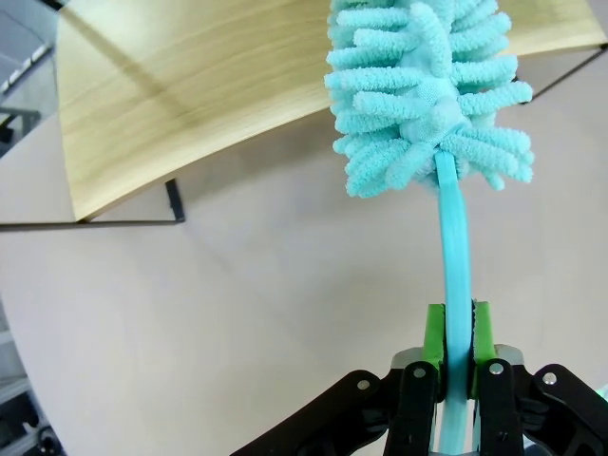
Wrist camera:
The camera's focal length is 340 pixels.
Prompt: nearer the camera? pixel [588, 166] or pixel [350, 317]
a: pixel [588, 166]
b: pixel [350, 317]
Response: b

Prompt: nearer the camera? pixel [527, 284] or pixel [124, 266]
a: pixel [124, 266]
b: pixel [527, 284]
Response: a

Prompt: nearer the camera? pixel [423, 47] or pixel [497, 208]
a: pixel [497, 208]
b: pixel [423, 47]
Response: b

